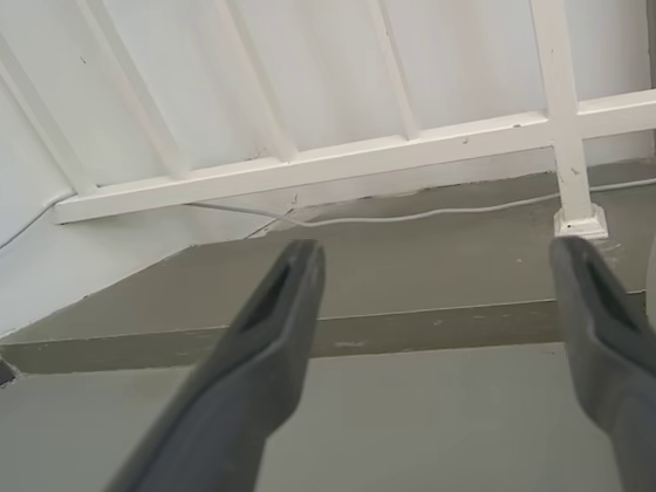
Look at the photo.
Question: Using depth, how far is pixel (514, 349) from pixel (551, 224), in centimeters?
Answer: 19.9

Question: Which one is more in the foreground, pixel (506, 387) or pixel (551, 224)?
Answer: pixel (506, 387)

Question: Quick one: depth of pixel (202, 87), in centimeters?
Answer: 107.1

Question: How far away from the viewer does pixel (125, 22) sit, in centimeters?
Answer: 98.5

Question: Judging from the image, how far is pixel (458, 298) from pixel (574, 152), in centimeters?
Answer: 24.2

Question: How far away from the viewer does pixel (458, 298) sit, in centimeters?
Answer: 74.6

